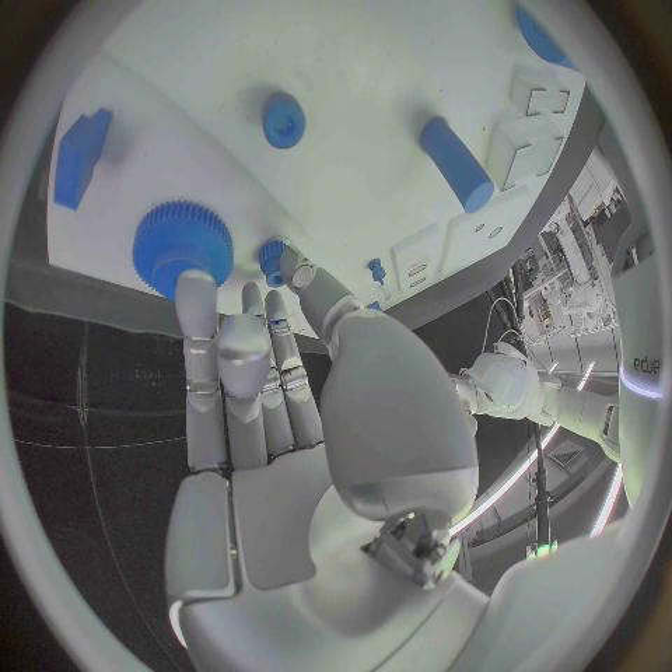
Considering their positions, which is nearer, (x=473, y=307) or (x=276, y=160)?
(x=276, y=160)

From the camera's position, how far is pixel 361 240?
0.477 ft

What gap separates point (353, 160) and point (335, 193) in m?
0.02

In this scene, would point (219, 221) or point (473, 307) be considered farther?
point (473, 307)

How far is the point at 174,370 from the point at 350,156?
822 mm

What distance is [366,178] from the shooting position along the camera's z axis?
8.4 centimetres

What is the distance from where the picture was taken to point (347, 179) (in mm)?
83

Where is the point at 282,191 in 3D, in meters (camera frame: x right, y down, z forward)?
(-0.023, -0.055, 0.078)

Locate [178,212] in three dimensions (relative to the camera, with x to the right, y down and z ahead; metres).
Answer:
(-0.073, -0.048, 0.066)

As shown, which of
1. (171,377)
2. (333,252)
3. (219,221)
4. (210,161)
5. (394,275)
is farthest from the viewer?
(171,377)

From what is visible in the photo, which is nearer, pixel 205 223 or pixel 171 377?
pixel 205 223

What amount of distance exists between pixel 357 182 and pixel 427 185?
0.05 metres

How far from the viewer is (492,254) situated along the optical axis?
251 mm

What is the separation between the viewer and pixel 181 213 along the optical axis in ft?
0.22

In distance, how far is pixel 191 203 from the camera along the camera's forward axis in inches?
2.77

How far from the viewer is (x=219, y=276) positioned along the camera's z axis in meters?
0.10

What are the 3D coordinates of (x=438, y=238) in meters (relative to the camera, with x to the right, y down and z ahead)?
(0.115, -0.082, 0.170)

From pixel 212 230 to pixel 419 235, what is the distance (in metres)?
0.17

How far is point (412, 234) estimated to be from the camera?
0.16 m

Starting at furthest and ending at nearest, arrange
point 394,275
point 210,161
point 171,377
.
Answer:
1. point 171,377
2. point 394,275
3. point 210,161

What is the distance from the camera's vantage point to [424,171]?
8.5 cm

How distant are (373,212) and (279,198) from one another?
0.06 meters

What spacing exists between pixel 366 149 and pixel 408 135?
2.2 cm
